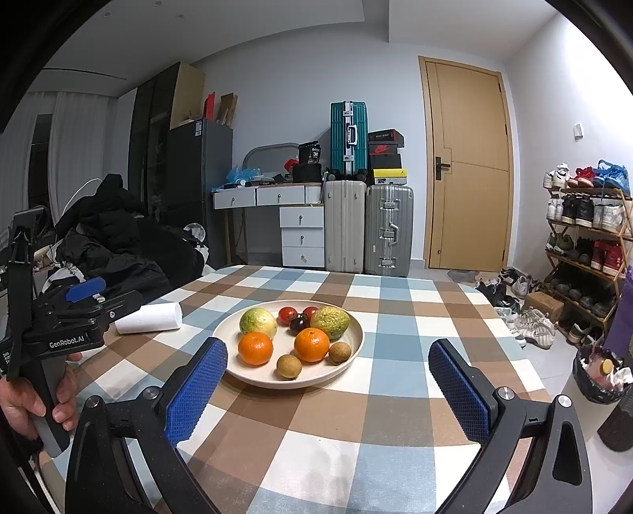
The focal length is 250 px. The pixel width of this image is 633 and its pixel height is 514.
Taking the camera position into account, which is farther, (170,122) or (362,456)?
(170,122)

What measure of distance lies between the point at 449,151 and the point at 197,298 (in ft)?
7.79

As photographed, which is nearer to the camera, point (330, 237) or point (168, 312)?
point (168, 312)

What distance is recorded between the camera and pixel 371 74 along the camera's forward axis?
1.90m

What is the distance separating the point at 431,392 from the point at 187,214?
2.40 m

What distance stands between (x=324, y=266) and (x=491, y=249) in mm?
1742

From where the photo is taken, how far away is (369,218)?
5.932 ft

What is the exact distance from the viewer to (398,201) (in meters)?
1.69

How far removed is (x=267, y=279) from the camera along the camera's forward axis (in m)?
0.61

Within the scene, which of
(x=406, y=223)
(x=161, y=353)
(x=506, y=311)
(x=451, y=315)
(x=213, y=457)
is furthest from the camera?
(x=406, y=223)

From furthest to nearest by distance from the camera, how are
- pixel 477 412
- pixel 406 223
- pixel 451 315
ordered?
pixel 406 223 → pixel 451 315 → pixel 477 412

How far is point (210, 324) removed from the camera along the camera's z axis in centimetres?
38.1

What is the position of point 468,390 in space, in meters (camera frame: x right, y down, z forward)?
(0.054, 0.047, 0.065)

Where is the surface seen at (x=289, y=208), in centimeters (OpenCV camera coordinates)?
(-21.9, -39.0, 192.0)

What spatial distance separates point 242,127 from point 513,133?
2891mm

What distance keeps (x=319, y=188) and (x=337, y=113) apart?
2.144 ft

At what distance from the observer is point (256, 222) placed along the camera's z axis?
7.987 ft

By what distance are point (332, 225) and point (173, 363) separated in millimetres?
1678

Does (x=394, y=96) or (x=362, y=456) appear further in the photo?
(x=394, y=96)

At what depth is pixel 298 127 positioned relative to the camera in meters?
2.18

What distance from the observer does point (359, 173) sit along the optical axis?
1806 millimetres

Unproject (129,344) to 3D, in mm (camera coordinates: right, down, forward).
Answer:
(-308, 135, 293)

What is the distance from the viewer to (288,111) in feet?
7.11
